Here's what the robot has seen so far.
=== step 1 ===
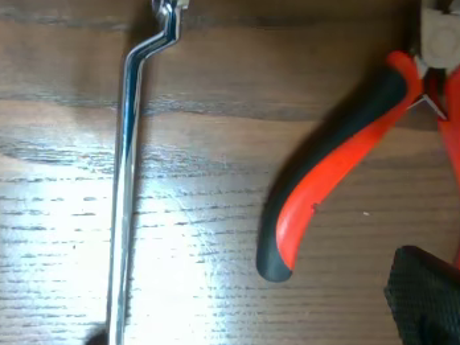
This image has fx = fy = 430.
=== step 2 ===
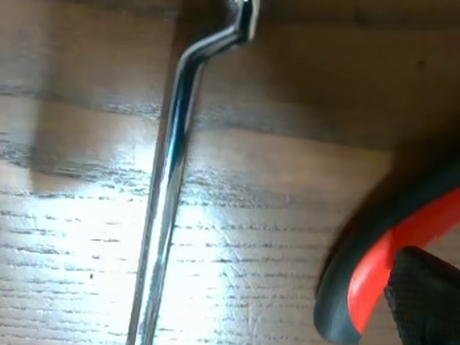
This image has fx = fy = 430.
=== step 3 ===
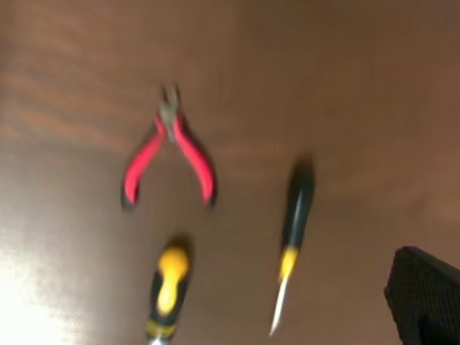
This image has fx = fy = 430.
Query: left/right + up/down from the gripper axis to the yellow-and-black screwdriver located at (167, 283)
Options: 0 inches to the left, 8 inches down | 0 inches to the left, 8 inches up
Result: 0 inches to the left, 8 inches down
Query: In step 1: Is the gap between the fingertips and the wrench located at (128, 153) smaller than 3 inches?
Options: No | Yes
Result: Yes
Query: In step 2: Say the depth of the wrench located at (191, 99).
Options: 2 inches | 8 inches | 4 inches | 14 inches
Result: 4 inches
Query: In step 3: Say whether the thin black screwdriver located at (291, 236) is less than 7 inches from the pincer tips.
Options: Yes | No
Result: No
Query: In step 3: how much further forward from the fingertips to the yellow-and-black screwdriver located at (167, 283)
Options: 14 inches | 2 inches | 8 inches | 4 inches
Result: 8 inches
